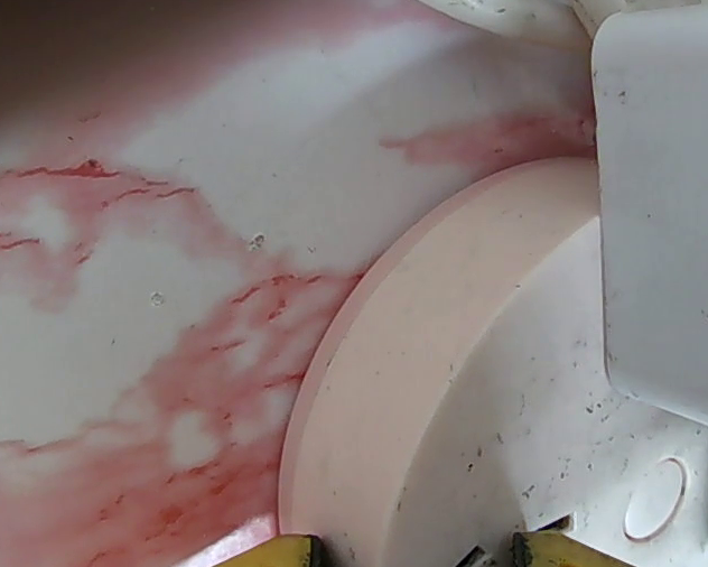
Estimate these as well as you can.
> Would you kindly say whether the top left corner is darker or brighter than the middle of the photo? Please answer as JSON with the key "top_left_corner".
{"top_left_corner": "darker"}
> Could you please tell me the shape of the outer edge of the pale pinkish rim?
It is a smooth, rounded curve, like part of a circle.
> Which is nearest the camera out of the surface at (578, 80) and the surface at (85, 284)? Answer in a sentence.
From the camera's viewpoint, the closer of the surface at (578, 80) and the surface at (85, 284) is the surface at (85, 284).
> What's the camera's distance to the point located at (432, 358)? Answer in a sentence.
The z-distance from the camera to the point located at (432, 358) is 8.8 cm.
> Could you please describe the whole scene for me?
A pale object with a curved rim and a white top rests on a white surface with red, marble-like veining. A white block with rounded corners is at the right, and more white parts show along the top edge. Two yellow gripper tips reach in from the bottom.
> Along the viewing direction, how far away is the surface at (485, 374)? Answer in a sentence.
In this image, the depth of the surface at (485, 374) is roughly 8.7 cm.
